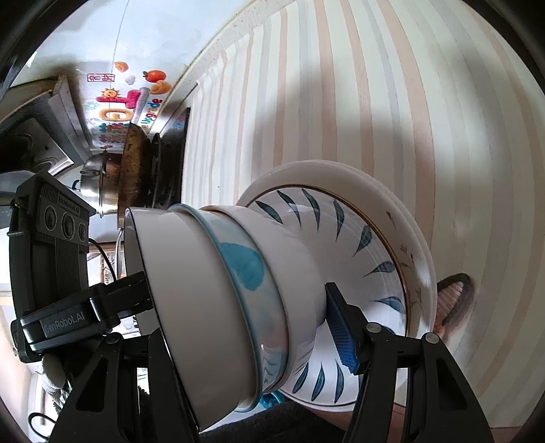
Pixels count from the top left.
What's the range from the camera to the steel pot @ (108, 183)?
63.1 centimeters.
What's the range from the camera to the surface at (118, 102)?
41.8 centimeters.
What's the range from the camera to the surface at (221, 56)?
29.7 centimeters.
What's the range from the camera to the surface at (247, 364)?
6.8 centimeters.
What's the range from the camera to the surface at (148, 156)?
42.4 centimeters.
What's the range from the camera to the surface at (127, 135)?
36.8 centimeters.
